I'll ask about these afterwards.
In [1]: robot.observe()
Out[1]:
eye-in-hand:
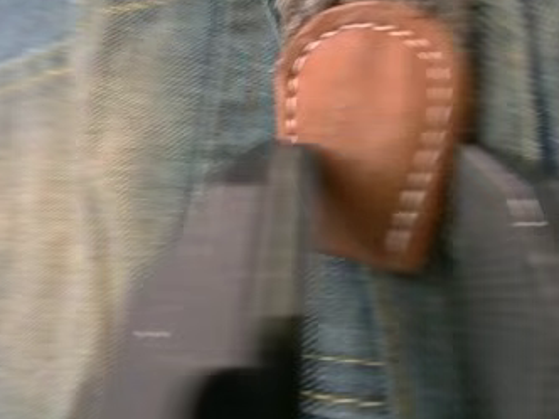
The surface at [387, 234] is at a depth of 0.097 metres.
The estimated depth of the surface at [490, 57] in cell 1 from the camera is 0.098 metres.
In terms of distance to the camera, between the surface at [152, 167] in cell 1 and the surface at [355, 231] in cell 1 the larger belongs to the surface at [152, 167] in cell 1.
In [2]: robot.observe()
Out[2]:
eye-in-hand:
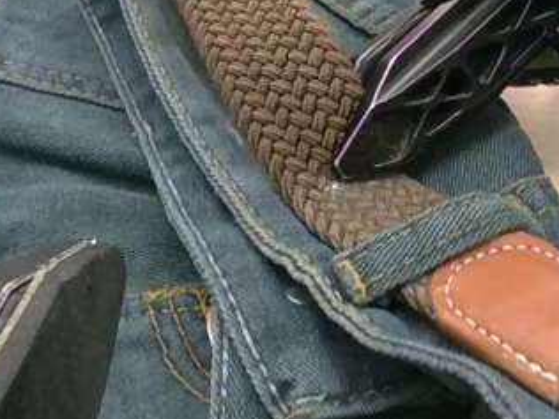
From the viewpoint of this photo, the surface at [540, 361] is 0.122 metres away.
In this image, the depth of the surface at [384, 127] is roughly 0.165 metres.
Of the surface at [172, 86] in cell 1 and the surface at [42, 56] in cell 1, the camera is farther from the surface at [42, 56] in cell 1.
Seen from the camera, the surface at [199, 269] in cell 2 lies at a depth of 0.151 metres.
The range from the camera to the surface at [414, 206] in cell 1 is 0.095 metres.
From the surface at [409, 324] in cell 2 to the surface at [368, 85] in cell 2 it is 0.064 metres.
